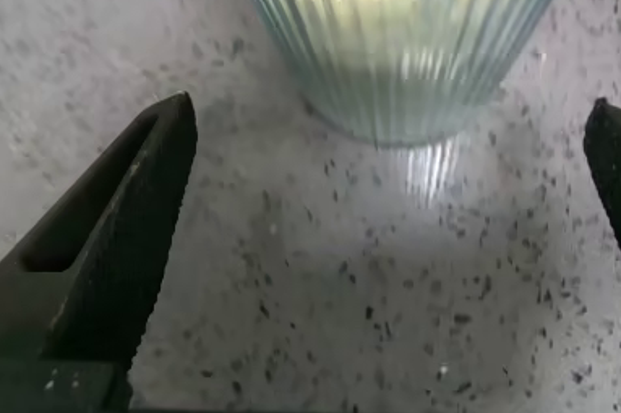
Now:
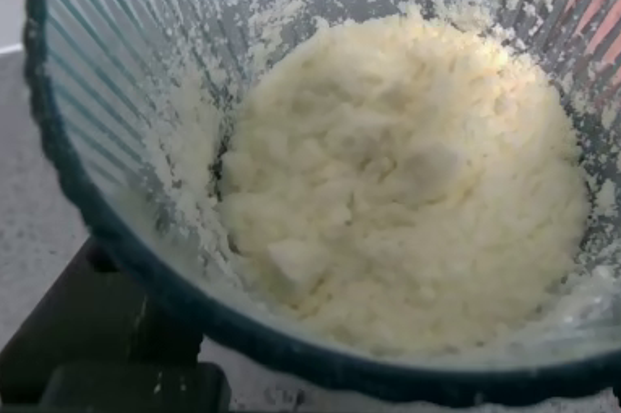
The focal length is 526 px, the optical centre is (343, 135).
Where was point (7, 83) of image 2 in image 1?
out of view
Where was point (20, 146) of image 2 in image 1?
out of view
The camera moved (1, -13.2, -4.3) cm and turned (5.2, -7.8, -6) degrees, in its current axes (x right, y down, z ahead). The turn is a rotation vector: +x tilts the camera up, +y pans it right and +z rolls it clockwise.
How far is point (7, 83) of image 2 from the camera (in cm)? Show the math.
In image 1: out of view, so can't triangulate
Depth by eye ~ 34.3 cm
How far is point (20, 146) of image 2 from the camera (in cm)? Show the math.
In image 1: out of view, so can't triangulate
Depth by eye ~ 31.8 cm
